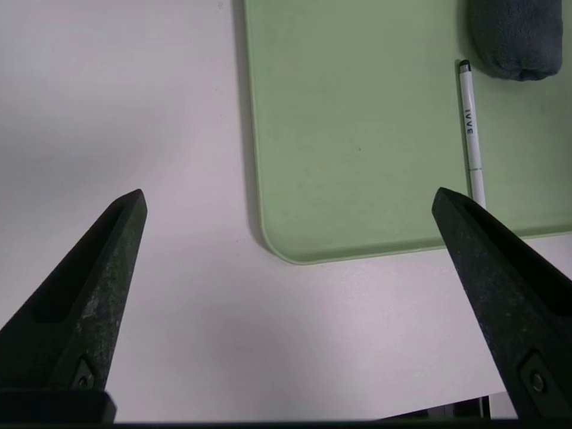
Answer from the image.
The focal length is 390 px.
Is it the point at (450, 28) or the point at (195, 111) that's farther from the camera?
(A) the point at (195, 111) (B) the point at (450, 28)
(B) the point at (450, 28)

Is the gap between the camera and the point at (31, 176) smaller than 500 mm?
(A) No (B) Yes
(B) Yes

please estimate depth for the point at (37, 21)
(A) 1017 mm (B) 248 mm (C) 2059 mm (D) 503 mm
(B) 248 mm

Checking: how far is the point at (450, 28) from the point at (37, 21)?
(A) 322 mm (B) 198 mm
(A) 322 mm

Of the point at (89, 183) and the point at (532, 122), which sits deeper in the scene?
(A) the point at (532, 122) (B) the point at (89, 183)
(A) the point at (532, 122)

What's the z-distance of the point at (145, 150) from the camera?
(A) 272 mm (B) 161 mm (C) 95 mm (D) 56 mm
(A) 272 mm

